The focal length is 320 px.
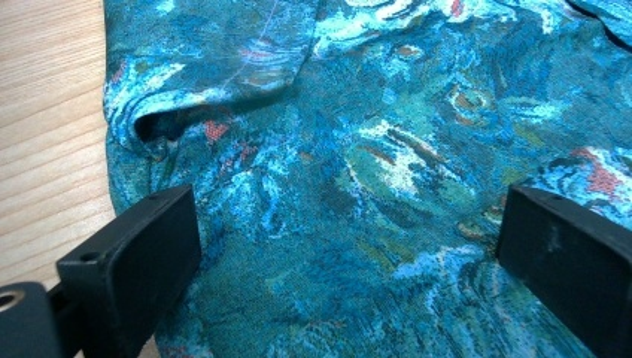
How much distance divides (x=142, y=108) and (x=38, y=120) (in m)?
0.06

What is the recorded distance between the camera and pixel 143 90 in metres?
0.09

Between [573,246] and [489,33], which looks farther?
[489,33]

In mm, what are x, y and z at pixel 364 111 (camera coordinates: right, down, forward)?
(16, -22, 104)

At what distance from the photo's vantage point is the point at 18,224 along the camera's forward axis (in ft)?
0.33

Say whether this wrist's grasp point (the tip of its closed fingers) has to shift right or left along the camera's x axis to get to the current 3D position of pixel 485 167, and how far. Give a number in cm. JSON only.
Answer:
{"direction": "right", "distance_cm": 4.0}

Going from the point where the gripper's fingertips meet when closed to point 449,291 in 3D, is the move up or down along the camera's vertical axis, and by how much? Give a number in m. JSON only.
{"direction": "down", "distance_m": 0.022}

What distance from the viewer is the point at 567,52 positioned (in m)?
0.13

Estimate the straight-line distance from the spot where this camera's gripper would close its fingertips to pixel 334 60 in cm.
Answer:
4.8

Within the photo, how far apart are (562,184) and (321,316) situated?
80mm

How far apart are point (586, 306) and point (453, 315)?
1.07 inches

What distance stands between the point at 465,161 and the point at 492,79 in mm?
36

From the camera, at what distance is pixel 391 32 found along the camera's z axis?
0.426 feet

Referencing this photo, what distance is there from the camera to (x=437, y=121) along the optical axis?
0.340 ft

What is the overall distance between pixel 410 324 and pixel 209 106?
3.19 inches

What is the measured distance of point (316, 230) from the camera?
0.09 meters

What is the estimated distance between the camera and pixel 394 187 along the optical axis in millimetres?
93

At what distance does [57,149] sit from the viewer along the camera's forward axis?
11.4 centimetres

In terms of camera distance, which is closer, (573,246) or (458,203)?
(573,246)

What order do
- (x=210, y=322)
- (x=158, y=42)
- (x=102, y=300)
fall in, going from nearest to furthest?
(x=102, y=300) < (x=210, y=322) < (x=158, y=42)

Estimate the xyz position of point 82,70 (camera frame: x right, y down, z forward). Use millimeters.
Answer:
(-95, -44, 131)

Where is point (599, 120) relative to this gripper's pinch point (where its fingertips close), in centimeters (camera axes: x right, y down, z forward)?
(9.4, -2.8, 0.5)

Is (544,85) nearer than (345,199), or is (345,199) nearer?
(345,199)

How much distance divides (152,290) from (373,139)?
7.1cm

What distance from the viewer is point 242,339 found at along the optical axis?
7.7 centimetres

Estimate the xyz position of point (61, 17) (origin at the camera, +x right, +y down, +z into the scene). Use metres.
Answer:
(-0.115, -0.074, 0.146)

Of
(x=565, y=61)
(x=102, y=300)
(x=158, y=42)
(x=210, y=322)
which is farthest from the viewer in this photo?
(x=565, y=61)
